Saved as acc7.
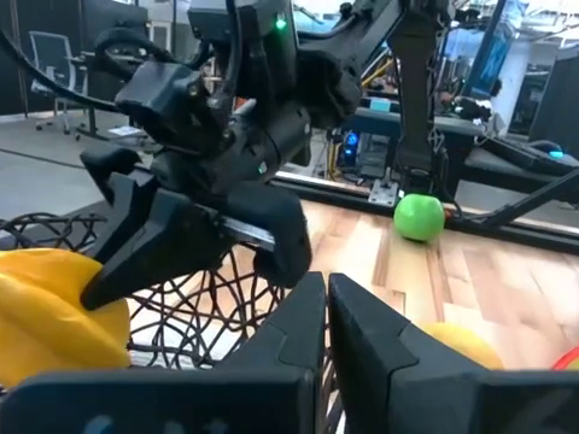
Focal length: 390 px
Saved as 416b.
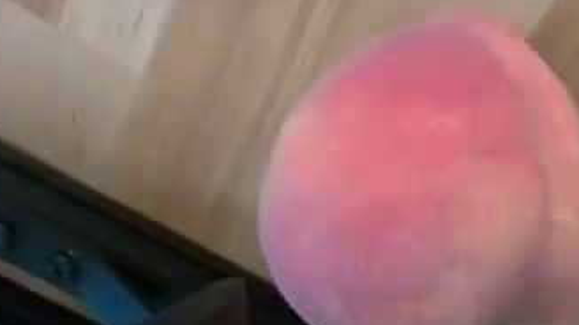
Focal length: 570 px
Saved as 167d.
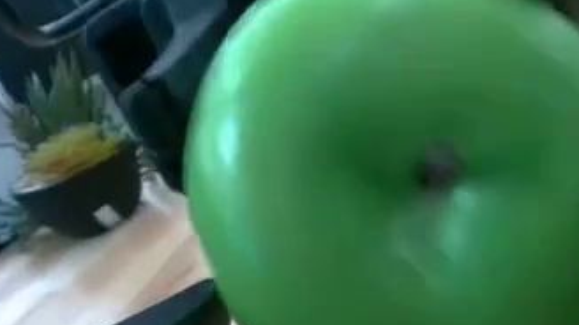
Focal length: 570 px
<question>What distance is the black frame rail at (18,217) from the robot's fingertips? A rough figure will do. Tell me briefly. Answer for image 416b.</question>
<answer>I estimate 5 inches.</answer>
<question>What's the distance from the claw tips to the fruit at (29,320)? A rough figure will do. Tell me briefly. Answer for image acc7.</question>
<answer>The fingertips are 6 inches from the fruit at (29,320).</answer>
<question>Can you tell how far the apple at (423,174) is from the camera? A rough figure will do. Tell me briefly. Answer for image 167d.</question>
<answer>I'd estimate 3 inches.</answer>
